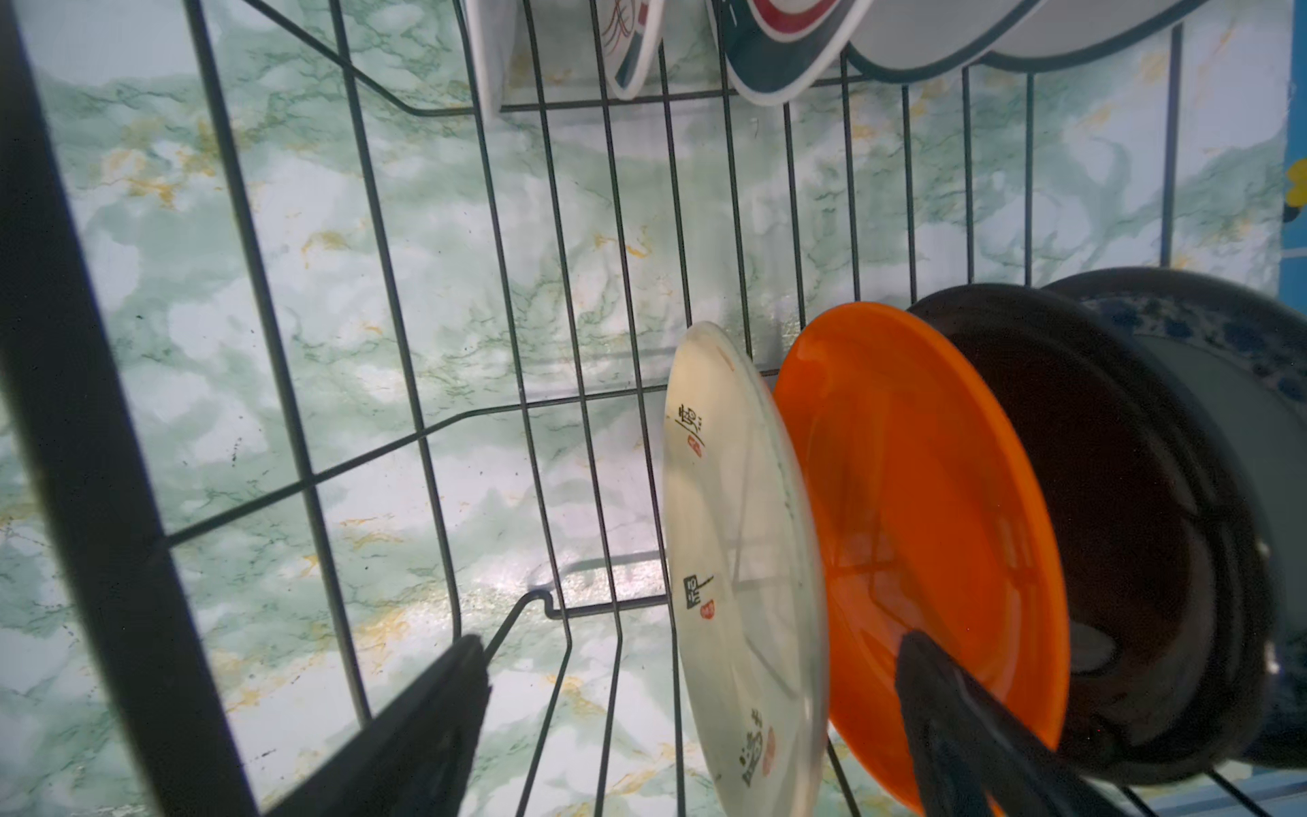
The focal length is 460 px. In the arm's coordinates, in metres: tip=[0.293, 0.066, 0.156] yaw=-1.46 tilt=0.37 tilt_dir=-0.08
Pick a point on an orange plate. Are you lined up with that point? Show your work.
Orange plate: at (896, 378)
Going straight down, the gripper lands at: (662, 489)
Offset right in the picture ≈ 0.071 m
Offset up in the picture ≈ 0.052 m
Picture right, in the arm's axes = (cos(yaw), sin(yaw)) = (cos(-1.46), sin(-1.46)) = (0.111, -0.994)
Picture up, in the arm's axes = (-sin(yaw), cos(yaw)) = (0.994, 0.111)
Move = offset right · picture right + offset up · picture up = 0.071 · (0.111, -0.994) + 0.052 · (0.994, 0.111) = (0.060, -0.065) m
New position = tip + move = (0.293, 0.066) + (0.060, -0.065) = (0.353, 0.001) m
Length of the move = √(0.060² + (-0.065)²) = 0.088 m
Lined up (within 0.02 m)? 0.088 ≥ 0.02, so no
